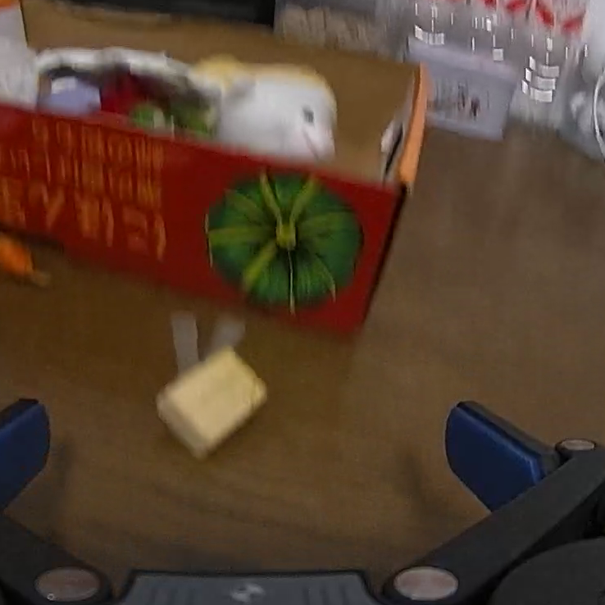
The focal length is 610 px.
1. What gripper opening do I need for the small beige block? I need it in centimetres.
3.3 cm.
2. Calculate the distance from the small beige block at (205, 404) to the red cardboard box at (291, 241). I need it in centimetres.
7.2 cm.
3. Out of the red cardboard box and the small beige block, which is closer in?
The small beige block.
